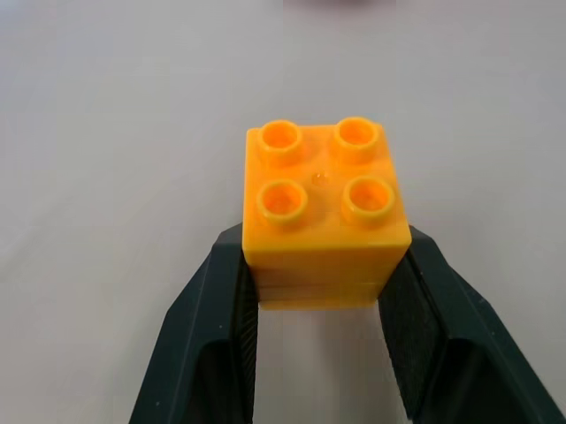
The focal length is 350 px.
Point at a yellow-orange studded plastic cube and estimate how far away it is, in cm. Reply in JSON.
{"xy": [327, 236], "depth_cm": 6.8}
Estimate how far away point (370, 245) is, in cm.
6.8
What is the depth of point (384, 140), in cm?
8.0
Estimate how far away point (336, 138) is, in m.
0.076
